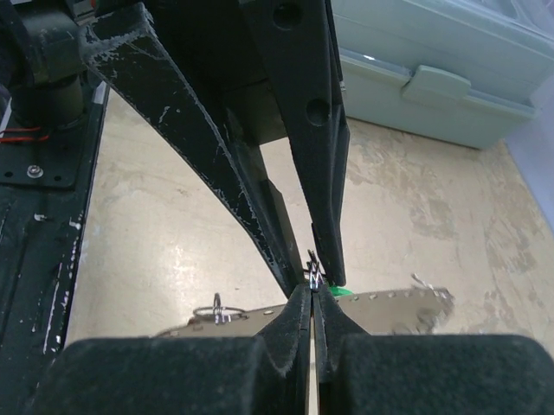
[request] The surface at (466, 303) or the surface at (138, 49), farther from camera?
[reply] surface at (466, 303)
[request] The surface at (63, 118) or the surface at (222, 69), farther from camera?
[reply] surface at (63, 118)
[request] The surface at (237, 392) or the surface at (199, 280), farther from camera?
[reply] surface at (199, 280)
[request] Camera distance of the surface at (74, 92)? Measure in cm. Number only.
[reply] 41.2
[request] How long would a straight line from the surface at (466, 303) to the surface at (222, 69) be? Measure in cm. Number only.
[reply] 47.1
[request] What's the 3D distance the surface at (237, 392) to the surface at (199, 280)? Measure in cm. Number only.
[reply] 37.9
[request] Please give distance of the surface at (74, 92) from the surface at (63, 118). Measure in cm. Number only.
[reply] 3.2
